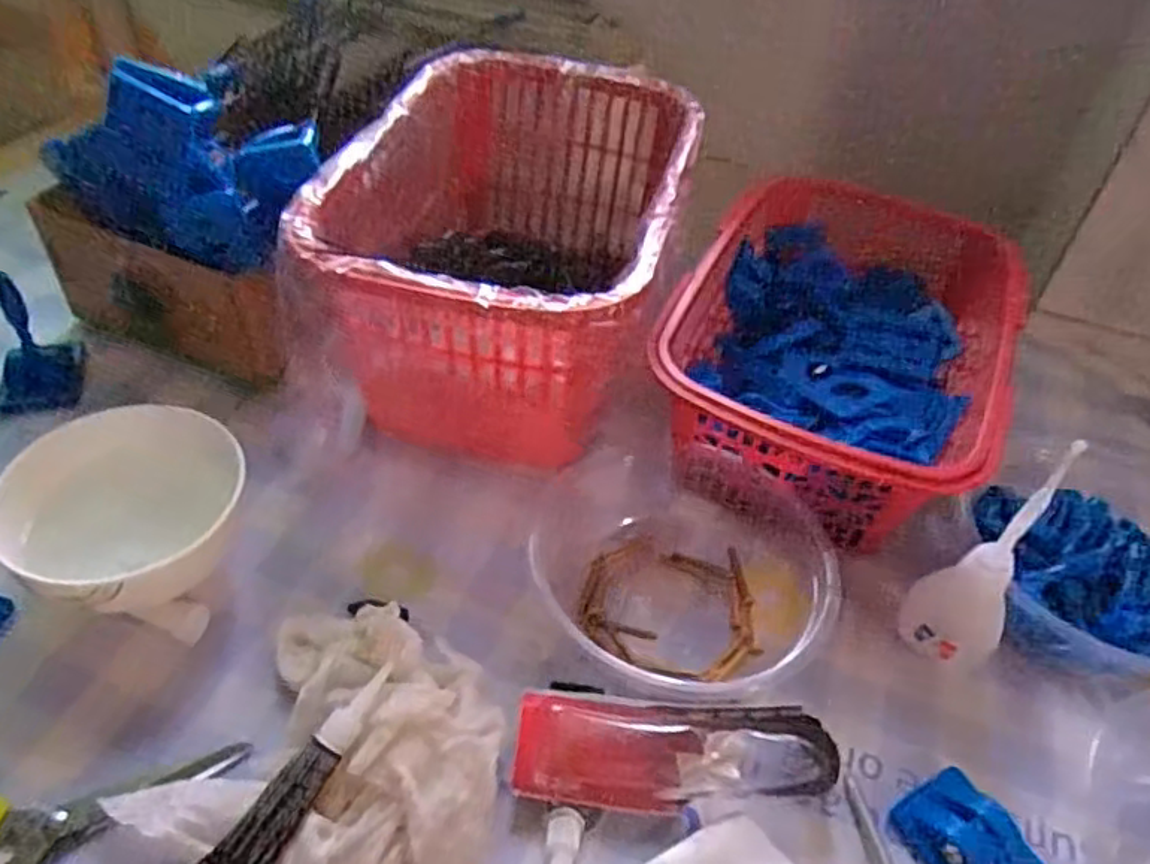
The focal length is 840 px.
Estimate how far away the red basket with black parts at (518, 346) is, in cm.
42.6
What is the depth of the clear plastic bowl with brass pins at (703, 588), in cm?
34.8
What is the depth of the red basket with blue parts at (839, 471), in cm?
42.2
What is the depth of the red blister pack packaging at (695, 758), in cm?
29.7
